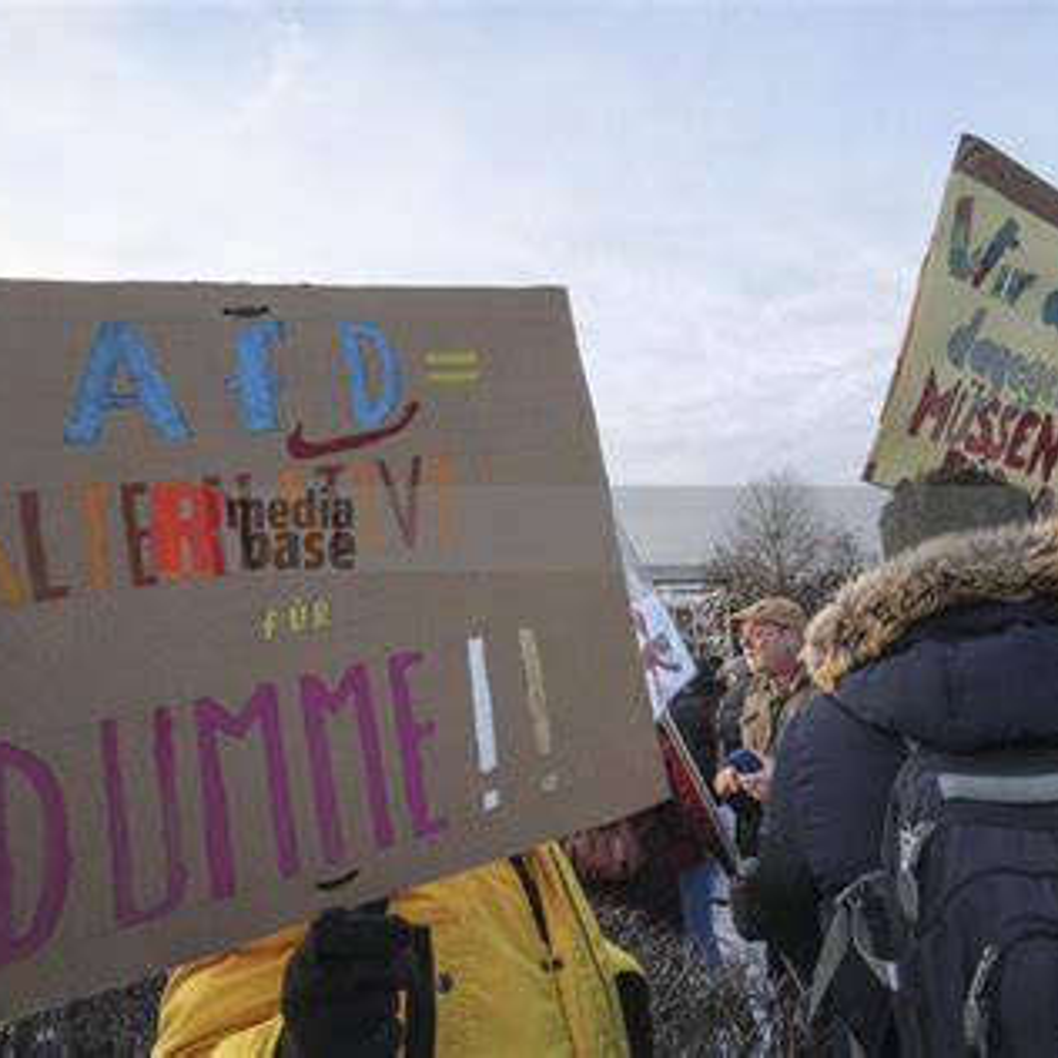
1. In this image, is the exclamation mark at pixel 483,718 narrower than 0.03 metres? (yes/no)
yes
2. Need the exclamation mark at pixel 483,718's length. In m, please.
about 0.14 metres
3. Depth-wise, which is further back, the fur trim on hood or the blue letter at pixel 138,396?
the fur trim on hood
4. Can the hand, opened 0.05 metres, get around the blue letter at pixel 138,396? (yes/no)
no
